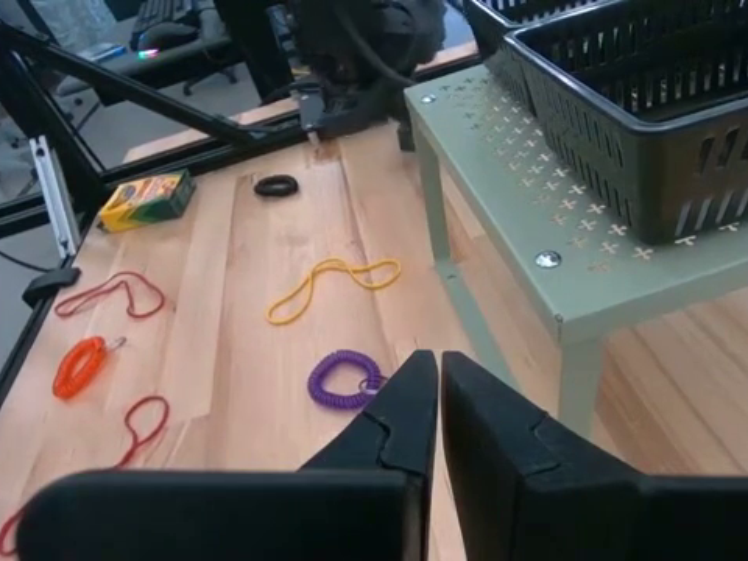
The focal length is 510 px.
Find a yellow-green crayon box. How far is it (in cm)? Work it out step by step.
Pixel: (148, 200)
Edges: (100, 212), (194, 189)
Apparent size = √((194 − 100)² + (212 − 189)²) = 97 px
True size ≈ 11.4 cm
Distance from the camera = focal length × true size / apparent size = 510 × 11.4 / 97 = 59.9 cm
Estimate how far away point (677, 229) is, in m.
0.165
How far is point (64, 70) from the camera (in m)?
0.575
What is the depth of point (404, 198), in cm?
51.6
